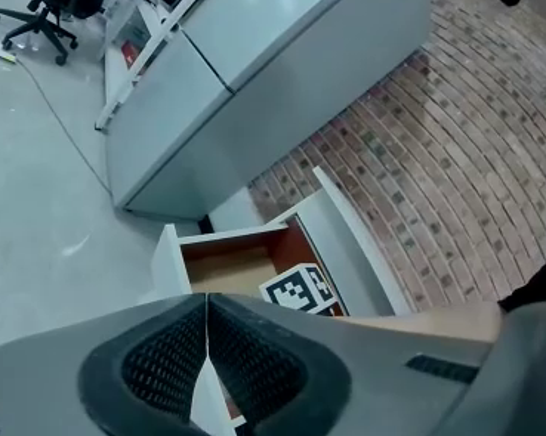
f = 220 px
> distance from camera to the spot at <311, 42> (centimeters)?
56.5
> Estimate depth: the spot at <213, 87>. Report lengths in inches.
23.1
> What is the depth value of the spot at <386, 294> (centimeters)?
35.5
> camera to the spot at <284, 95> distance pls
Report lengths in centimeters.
72.0
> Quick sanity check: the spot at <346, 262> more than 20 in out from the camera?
Nope
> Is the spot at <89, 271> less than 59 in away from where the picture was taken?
Yep
